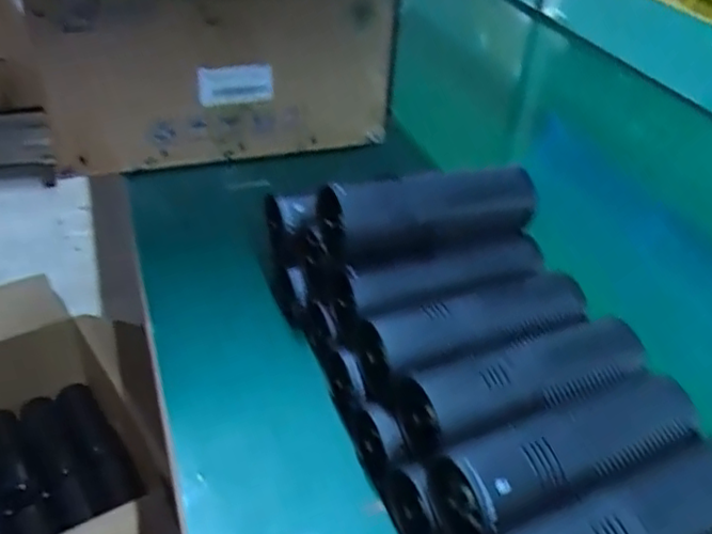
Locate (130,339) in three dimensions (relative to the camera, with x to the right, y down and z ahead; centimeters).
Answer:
(-34.7, 11.1, 106.8)

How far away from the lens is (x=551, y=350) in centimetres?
45.0

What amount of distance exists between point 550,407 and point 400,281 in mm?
139

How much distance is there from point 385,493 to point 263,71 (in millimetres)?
497

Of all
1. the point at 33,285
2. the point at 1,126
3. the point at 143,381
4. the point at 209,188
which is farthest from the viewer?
the point at 1,126

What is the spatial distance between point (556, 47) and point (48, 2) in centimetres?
111.3

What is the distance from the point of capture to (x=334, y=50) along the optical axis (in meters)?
0.783

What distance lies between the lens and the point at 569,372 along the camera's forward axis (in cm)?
43.6

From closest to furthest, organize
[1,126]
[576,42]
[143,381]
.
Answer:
[143,381]
[576,42]
[1,126]

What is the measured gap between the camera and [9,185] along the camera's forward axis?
201.9 cm

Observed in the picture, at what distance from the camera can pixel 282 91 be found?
776 mm

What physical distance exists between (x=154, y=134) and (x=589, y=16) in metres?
1.106

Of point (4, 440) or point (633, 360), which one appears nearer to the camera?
point (633, 360)

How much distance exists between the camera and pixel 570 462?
0.374 meters

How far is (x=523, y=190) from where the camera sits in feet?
1.806

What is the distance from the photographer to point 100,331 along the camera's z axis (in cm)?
107.9

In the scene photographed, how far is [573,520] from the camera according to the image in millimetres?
342

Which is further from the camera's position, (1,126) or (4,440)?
(1,126)

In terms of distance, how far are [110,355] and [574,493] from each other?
2.778 ft

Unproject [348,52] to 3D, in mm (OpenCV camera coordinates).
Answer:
(-9, -246, 796)

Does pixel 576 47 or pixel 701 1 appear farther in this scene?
pixel 701 1

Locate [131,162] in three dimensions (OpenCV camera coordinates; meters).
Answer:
(-0.248, -0.115, 0.766)

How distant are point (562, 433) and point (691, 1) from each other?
2298mm
